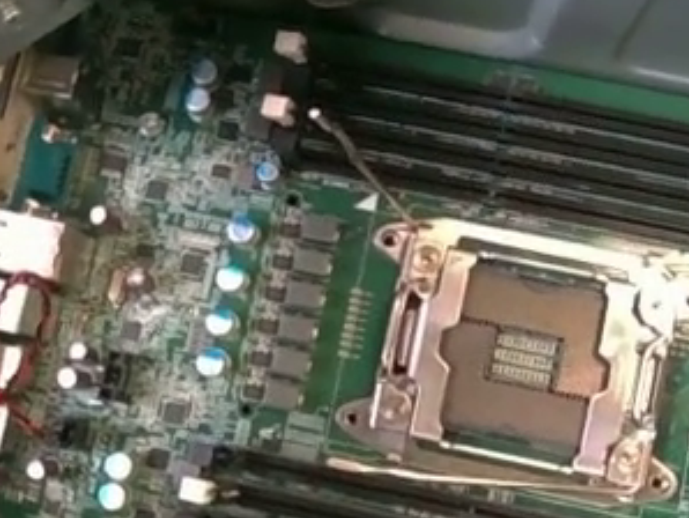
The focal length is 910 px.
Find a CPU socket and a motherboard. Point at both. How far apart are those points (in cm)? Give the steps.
CPU socket: at (525, 341), depth ≈ 27.5 cm
Motherboard: at (576, 375), depth ≈ 27.3 cm
Gap across the image ≈ 1.8 cm
Depth gap = 27.5 − 27.3 = 0.2 cm
Distance = √(gap across the image² + depth gap²) = √(1.8² + 0.2²) = 1.8 cm
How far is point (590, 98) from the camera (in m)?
0.284
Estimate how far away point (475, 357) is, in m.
0.274
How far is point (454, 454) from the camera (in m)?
0.271
